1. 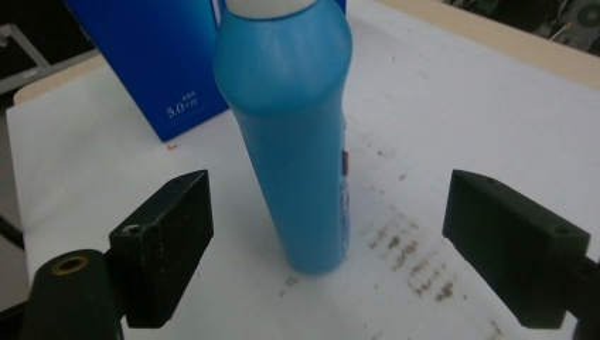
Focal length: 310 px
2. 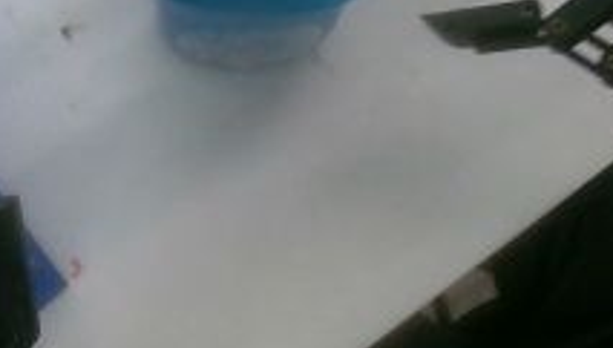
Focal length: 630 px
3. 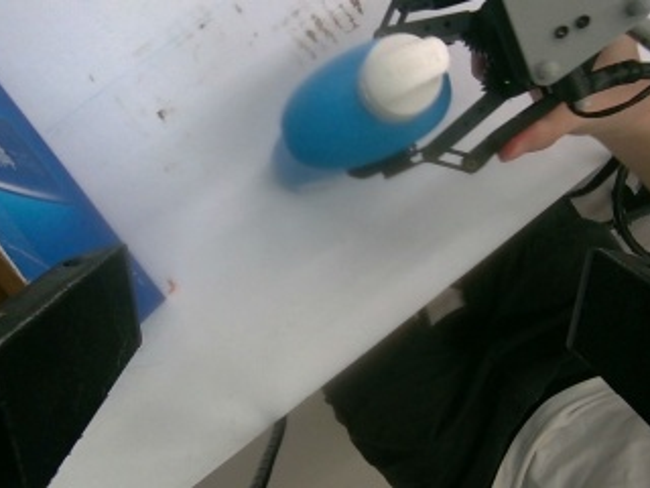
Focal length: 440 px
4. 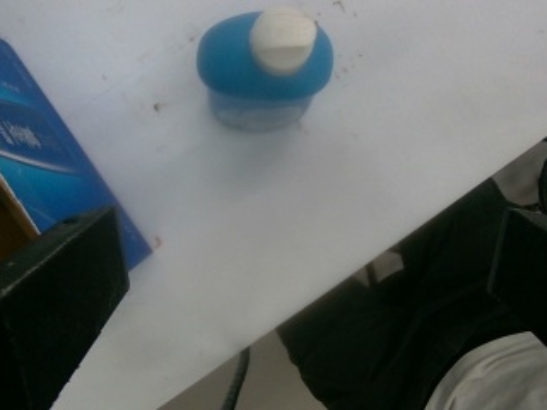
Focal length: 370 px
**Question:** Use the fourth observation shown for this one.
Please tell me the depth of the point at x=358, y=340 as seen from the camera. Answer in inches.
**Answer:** The camera is 20.8 in from the point at x=358, y=340.

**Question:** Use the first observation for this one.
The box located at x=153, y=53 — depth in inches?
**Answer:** It's 10.1 in away.

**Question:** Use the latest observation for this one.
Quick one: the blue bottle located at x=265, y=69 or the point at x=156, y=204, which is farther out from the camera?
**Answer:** The farther one is the point at x=156, y=204.

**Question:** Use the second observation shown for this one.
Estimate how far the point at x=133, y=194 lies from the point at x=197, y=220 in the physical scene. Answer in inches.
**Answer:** Estimated: 1.6 in.

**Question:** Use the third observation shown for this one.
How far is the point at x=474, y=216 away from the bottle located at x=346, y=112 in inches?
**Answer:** It's about 9.3 in.

